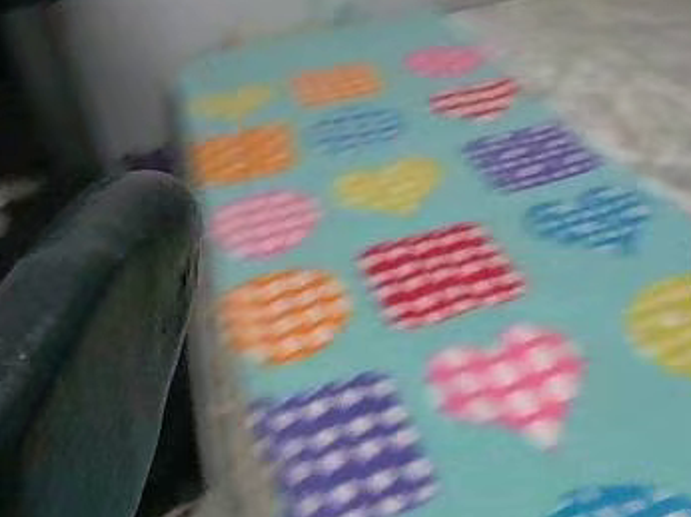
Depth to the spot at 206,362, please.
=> 29.4 inches.
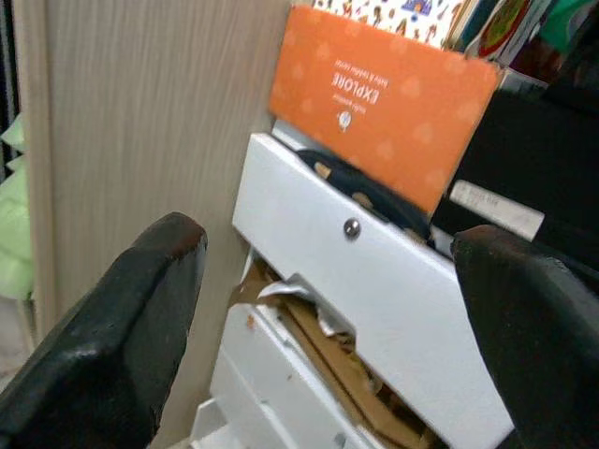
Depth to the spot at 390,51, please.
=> 14.4 inches.
